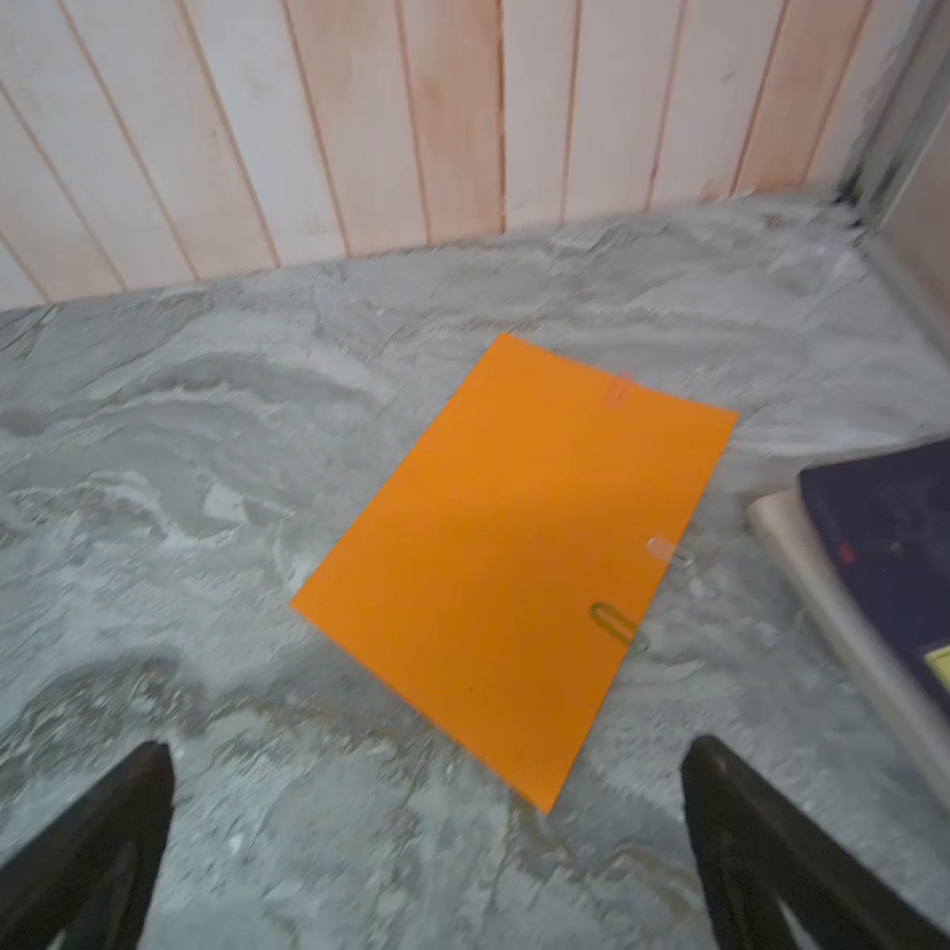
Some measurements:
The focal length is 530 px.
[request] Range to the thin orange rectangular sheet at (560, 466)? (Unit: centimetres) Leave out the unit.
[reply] 31
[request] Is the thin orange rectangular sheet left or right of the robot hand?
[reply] right
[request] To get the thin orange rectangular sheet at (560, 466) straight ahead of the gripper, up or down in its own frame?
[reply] down
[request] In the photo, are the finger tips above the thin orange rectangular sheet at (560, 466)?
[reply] no
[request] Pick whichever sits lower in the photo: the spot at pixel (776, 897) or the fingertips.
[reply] the spot at pixel (776, 897)
